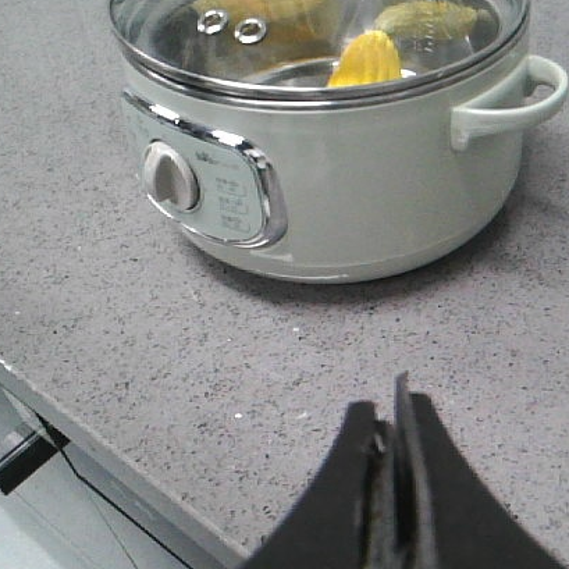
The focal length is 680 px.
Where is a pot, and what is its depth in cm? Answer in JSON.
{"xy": [329, 113], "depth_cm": 32.0}
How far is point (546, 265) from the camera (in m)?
0.430
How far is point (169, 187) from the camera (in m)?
0.369
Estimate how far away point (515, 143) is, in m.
0.399
